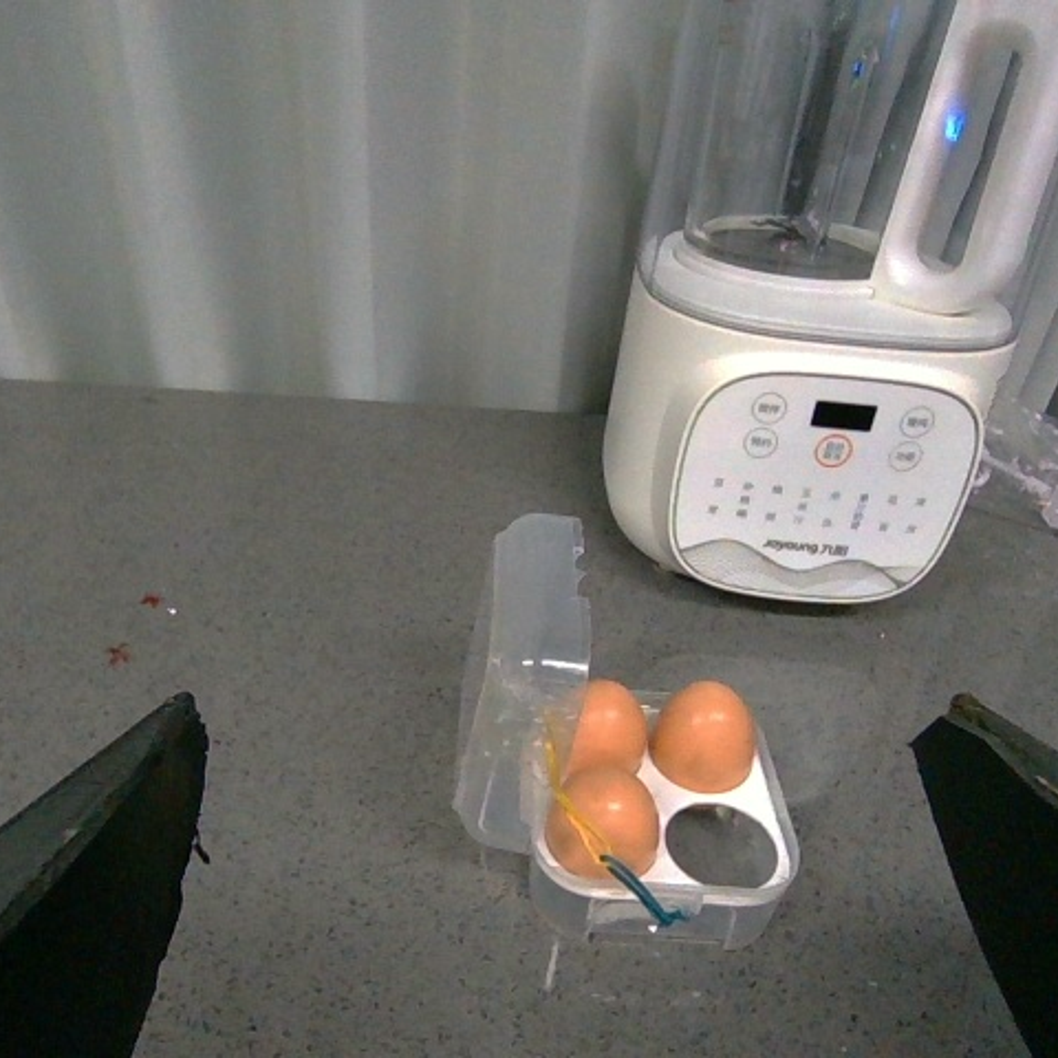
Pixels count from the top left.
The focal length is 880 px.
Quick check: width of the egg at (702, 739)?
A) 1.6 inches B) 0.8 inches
A) 1.6 inches
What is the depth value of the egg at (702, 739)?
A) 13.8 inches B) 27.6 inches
A) 13.8 inches
